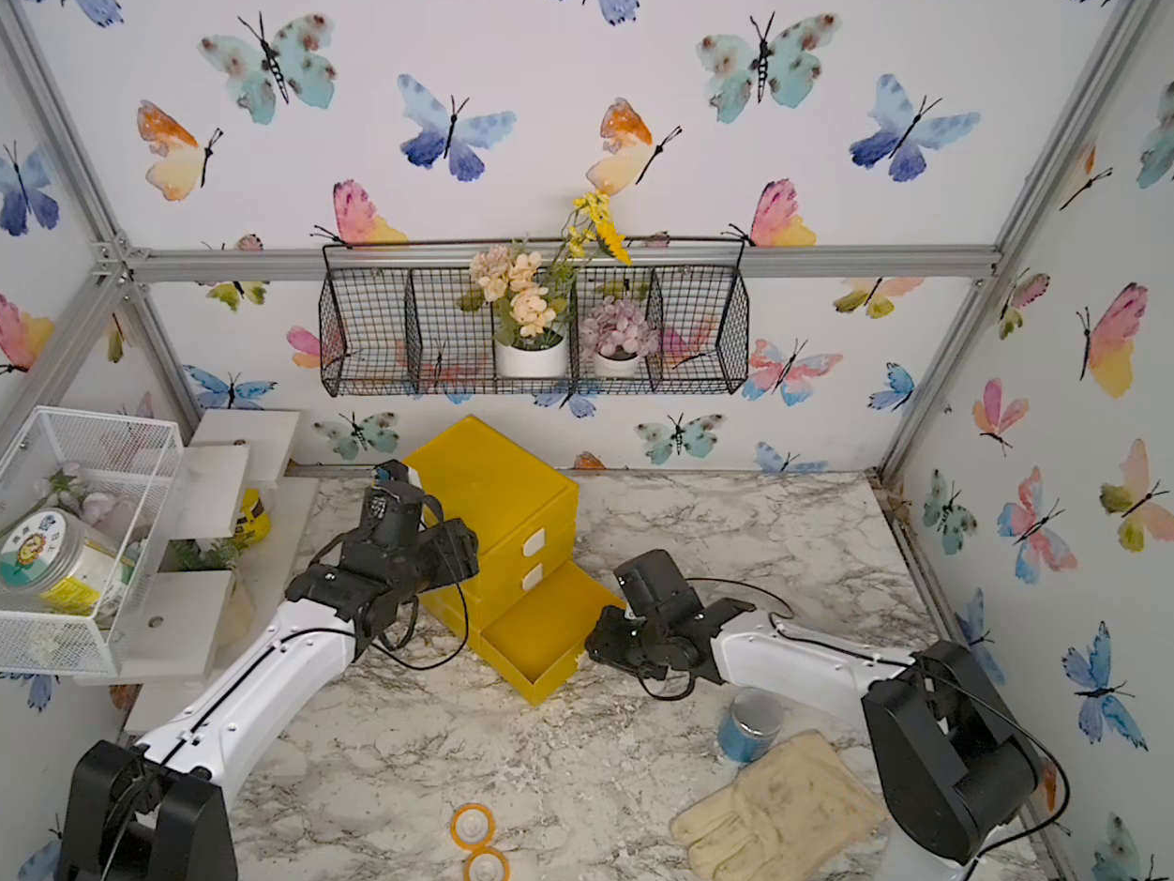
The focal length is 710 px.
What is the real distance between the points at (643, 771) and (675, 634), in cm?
28.6
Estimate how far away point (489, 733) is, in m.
0.935
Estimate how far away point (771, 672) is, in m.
0.612
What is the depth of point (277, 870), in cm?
83.3
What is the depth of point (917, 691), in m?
0.532
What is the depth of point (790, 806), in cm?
86.9
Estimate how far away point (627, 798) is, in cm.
88.2
